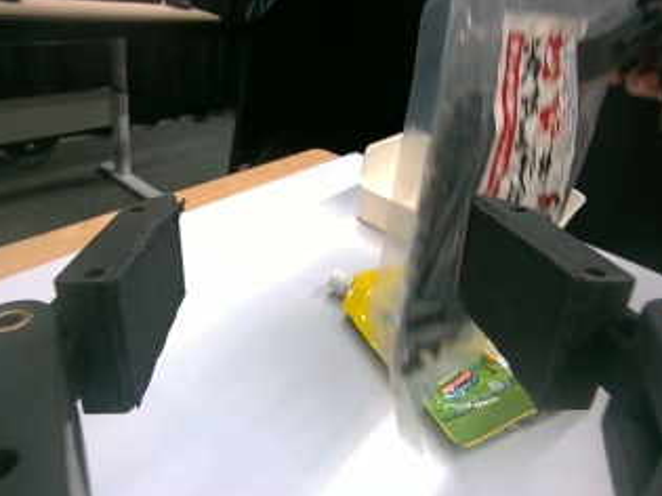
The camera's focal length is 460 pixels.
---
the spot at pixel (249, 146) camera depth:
67.2 inches
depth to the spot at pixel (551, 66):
8.7 inches
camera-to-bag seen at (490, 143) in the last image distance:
7.7 inches
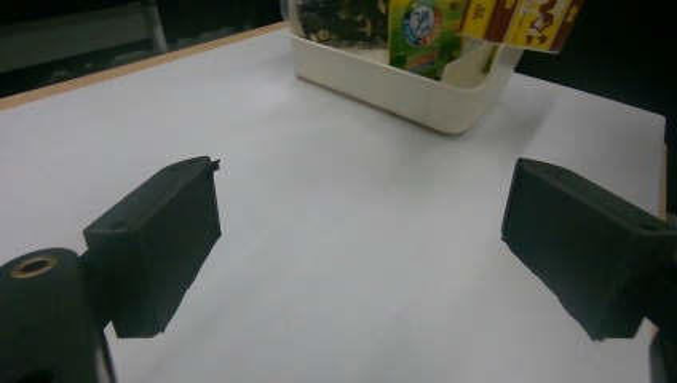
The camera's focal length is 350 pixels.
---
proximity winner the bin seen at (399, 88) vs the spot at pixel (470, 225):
the spot at pixel (470, 225)
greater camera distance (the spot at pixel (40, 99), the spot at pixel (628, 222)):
the spot at pixel (40, 99)
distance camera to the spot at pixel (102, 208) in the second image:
9.2 inches
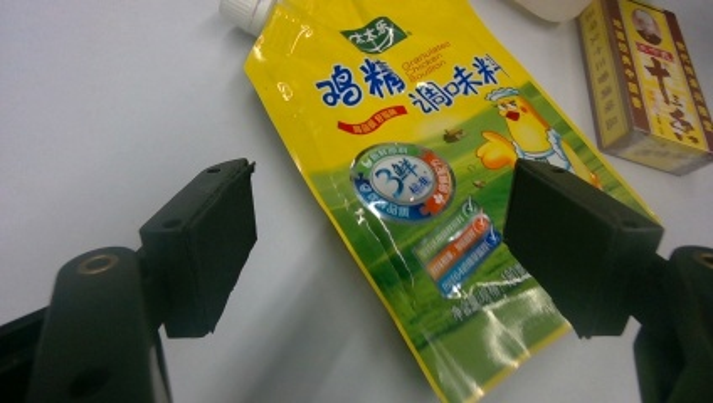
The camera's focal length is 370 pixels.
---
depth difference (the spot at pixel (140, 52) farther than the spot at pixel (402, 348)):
1.0 inches
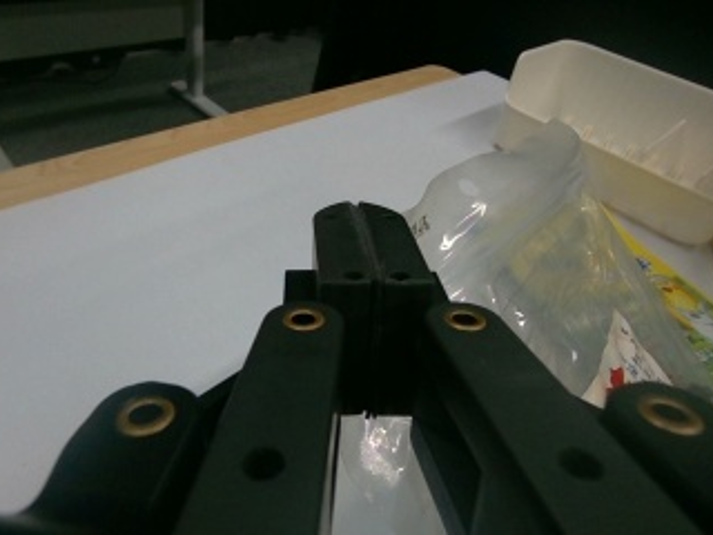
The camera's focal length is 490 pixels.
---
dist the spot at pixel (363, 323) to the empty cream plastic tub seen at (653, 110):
21.7 inches
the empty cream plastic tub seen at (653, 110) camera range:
20.3 inches
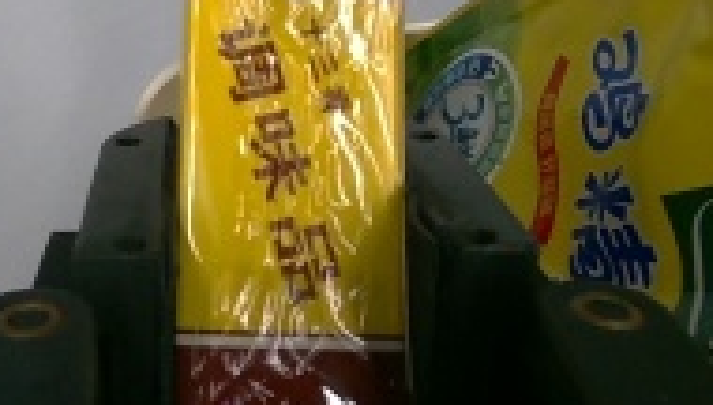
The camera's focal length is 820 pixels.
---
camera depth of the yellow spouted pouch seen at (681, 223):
5.4 inches
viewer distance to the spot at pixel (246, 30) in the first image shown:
58.7 inches
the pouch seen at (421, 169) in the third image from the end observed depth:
6.0 inches
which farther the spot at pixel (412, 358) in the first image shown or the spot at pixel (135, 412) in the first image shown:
the spot at pixel (135, 412) in the first image shown
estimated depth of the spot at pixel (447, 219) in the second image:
9.8 inches
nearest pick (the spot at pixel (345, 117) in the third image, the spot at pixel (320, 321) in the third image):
the spot at pixel (320, 321) in the third image
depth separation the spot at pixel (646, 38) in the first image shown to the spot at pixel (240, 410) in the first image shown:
1.8 inches
